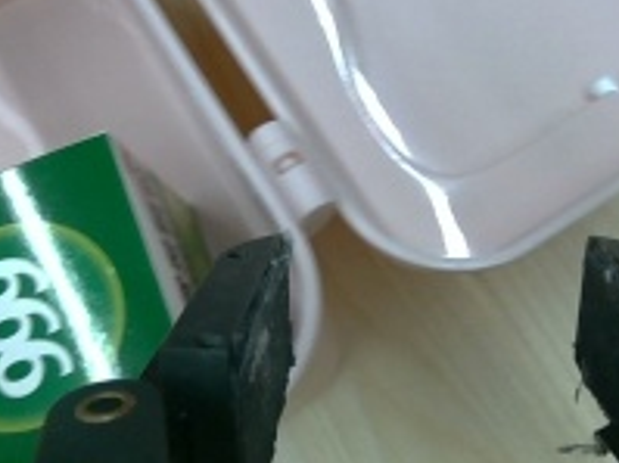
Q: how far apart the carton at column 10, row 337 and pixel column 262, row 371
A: Approximately 12.1 centimeters.
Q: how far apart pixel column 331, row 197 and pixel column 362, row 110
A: Approximately 4.0 centimeters.
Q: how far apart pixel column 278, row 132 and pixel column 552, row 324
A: Approximately 15.6 centimeters.
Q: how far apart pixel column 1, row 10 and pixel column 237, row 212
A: Approximately 13.4 centimeters.
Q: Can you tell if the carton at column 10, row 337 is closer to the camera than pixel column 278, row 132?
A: No.
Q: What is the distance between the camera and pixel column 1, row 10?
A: Approximately 29.3 centimeters.
